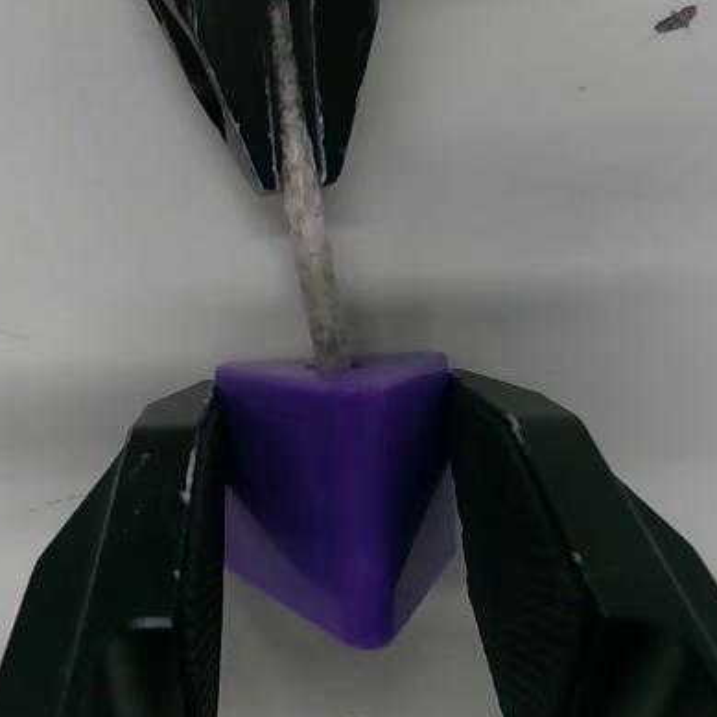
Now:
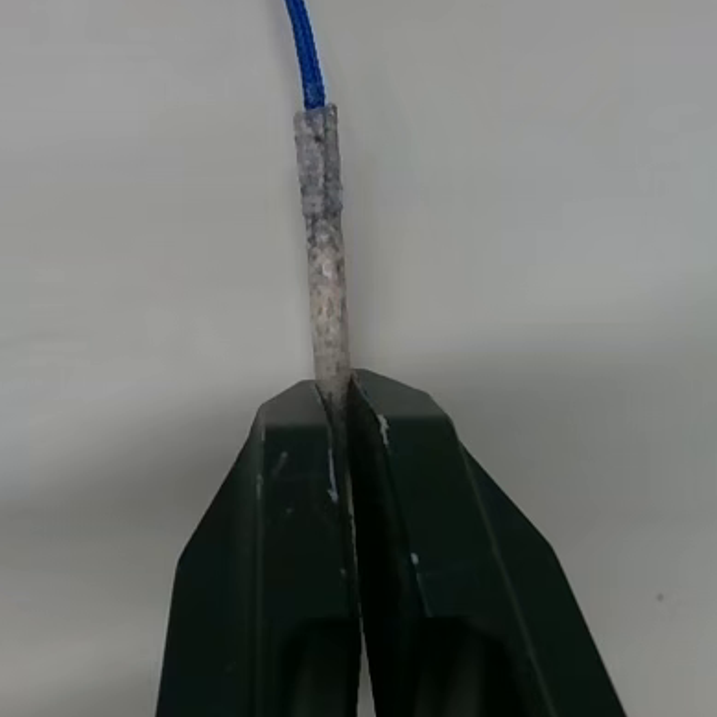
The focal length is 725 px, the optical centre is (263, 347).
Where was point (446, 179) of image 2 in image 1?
[592, 393]
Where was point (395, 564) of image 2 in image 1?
on the gripper
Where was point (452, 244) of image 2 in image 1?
hidden
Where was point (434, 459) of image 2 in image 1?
on the gripper
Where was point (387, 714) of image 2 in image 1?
on the gripper
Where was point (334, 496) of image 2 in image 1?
on the gripper
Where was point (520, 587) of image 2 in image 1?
on the gripper
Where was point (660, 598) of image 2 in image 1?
out of view
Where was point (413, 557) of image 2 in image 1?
on the gripper
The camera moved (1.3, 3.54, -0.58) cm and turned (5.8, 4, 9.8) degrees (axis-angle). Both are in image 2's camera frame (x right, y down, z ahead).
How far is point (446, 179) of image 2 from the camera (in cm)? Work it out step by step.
Match in image 1: (592, 393)
Lens distortion: small
Without the rotation = (592, 393) rotated by (-5.8, -4, -9.8) degrees = (544, 413)
Disparity in y = 413 - 179 = 234 px
Pixels from centre = 413 - 347 = 66 px
Depth = (focal length · move down - pixels from centre · move ahead) / disparity = (725 · 3.54 - 66 · (-0.58)) / 234 = (2566.5 - (-38.28)) / 234 = 2604.78 / 234 = 11.1 cm
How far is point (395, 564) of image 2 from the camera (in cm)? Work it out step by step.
Match in image 1: it moves with the camera, so can't triangulate
Depth ≈ 6.5 cm
